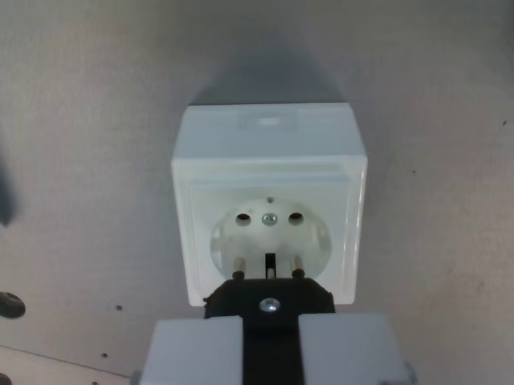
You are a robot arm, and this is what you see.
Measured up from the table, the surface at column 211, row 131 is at 2.5 cm.
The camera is 17.8 cm above the table.
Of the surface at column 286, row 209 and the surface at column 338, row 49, the surface at column 338, row 49 is lower.
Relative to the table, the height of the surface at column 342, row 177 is 4.7 cm.
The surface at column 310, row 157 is 4.4 cm above the table.
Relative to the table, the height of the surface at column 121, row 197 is 0.0 cm.
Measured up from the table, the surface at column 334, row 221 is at 4.9 cm.
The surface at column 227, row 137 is 3.1 cm above the table.
